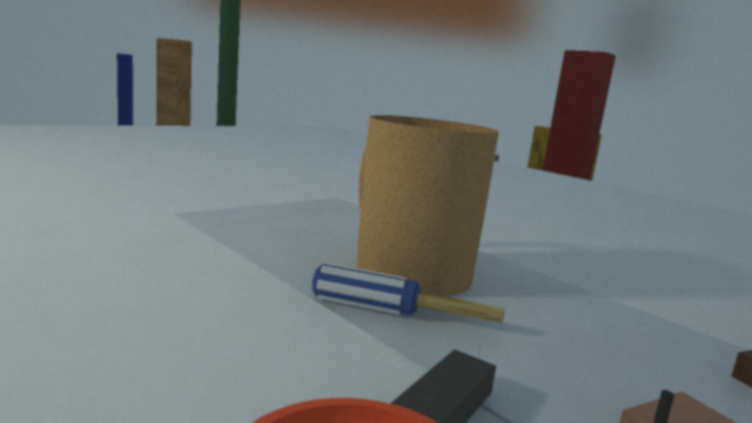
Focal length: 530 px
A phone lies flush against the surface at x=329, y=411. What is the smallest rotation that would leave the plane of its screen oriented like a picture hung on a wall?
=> 25 deg.
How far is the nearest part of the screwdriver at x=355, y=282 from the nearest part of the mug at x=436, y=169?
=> 1.9 cm.
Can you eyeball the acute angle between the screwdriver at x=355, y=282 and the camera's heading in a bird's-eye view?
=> 78 deg.
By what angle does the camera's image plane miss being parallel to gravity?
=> 14 deg.
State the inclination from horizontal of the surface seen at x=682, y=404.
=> 0 deg.
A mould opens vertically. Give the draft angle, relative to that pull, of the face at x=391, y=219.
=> 1 deg.
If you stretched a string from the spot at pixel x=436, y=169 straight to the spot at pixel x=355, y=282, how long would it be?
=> 9.4 cm.
